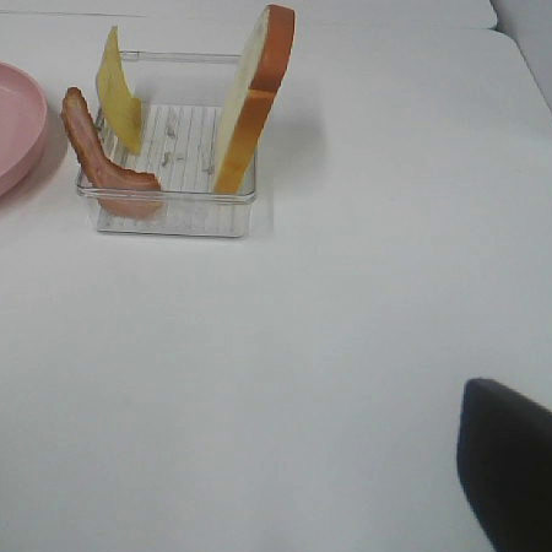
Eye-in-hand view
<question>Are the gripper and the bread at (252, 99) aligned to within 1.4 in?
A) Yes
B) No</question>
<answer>B</answer>
